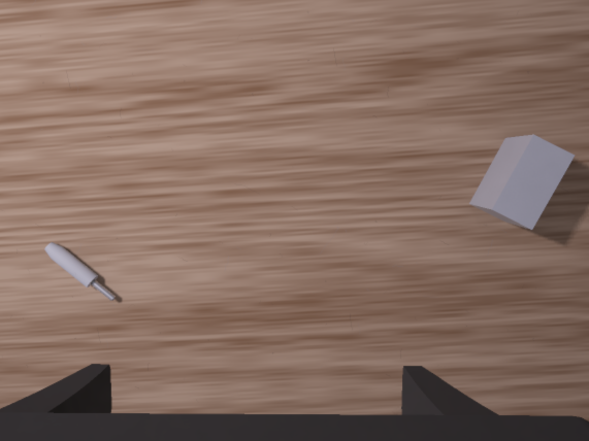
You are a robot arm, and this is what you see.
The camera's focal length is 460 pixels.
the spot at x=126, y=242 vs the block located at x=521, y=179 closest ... the block located at x=521, y=179
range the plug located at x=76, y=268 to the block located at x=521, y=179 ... 27.3 cm
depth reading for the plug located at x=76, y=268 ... 29.4 cm
